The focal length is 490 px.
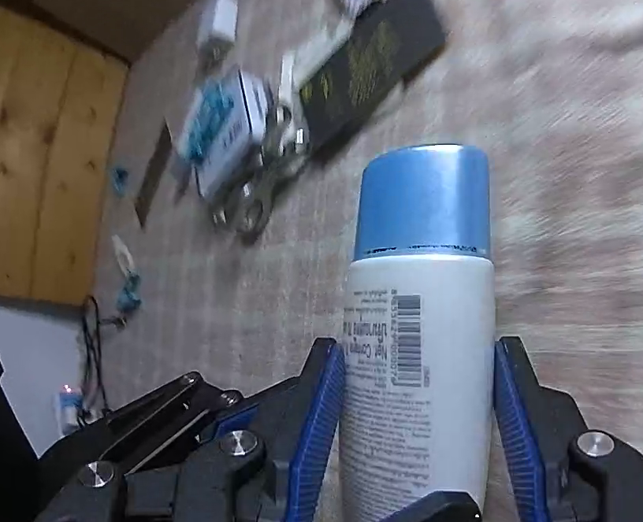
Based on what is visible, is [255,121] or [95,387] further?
[95,387]

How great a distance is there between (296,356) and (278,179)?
0.102m

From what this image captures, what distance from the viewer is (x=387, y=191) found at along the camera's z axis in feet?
0.370

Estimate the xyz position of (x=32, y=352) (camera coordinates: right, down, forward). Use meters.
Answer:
(-0.405, 0.129, 0.585)

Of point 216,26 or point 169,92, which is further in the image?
point 169,92

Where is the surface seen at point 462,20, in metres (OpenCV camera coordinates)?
(0.061, -0.109, 0.196)

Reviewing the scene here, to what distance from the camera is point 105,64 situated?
0.630 meters

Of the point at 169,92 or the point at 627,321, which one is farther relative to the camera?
the point at 169,92

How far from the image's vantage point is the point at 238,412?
13.8cm

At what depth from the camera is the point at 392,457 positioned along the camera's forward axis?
3.99 inches

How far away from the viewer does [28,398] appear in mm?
569

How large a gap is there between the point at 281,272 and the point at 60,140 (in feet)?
1.640

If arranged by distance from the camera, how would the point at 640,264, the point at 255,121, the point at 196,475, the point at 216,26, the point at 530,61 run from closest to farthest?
the point at 196,475 → the point at 640,264 → the point at 530,61 → the point at 255,121 → the point at 216,26

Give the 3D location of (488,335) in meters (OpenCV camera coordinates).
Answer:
(0.037, 0.017, 0.105)

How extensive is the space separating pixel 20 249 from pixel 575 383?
0.646 metres

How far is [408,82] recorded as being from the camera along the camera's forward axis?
218 millimetres

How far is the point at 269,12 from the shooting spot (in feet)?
1.112

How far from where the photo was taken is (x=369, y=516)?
0.105m

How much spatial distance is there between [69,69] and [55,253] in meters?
0.256

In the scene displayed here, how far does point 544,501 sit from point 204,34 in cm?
41.0

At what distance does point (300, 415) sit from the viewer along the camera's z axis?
86mm

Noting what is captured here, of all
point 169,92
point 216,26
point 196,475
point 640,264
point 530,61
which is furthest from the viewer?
point 169,92

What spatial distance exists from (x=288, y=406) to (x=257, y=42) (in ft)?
1.057
